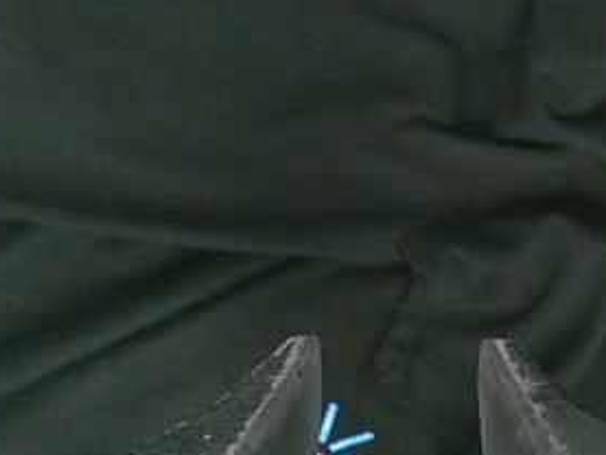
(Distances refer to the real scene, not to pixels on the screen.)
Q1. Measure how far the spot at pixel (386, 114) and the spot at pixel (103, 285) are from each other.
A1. Close to 14.4cm.

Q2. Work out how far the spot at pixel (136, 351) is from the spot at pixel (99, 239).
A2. Roughly 5.4cm.

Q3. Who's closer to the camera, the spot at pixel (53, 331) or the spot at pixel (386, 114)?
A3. The spot at pixel (386, 114) is nearer the lens.

